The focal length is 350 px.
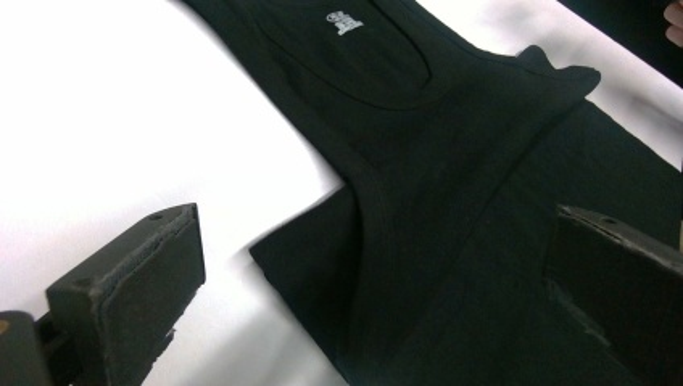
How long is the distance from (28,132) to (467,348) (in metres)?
0.230

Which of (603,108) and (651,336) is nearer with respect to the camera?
(651,336)

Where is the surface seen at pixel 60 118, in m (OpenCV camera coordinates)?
(-0.134, -0.036, 0.166)

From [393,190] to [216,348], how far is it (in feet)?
0.402

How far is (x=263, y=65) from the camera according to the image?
22.6cm

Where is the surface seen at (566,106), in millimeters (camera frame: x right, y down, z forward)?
(210, -81, 324)

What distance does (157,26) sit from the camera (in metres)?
0.217

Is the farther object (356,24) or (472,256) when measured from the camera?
(356,24)

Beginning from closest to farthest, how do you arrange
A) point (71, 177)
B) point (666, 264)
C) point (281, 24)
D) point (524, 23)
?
1. point (666, 264)
2. point (71, 177)
3. point (281, 24)
4. point (524, 23)

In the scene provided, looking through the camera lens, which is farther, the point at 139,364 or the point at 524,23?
the point at 524,23

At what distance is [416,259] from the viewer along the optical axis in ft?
0.615

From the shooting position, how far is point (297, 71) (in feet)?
0.764

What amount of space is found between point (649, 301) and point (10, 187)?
0.690 feet

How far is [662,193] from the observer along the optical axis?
308 mm

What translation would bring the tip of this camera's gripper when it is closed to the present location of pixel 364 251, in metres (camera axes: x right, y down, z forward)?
(0.002, 0.022, 0.065)

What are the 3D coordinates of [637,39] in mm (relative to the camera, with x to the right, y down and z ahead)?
(418, -218, 492)

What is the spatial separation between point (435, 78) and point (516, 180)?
10.3 cm

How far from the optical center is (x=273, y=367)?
5.54 inches

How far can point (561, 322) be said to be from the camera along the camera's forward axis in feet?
0.658

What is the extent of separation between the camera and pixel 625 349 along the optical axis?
6.8cm

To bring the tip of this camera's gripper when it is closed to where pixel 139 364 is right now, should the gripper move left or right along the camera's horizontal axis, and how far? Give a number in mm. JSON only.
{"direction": "left", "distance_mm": 47}

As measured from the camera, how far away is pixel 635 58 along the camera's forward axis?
472 millimetres

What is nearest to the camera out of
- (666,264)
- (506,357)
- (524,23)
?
(666,264)

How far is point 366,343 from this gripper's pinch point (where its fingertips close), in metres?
0.074

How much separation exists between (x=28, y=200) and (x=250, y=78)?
0.129 meters

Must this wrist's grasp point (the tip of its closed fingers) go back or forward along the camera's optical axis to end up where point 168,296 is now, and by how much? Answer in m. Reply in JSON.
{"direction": "back", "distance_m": 0.040}

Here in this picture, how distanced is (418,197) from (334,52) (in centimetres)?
12.7
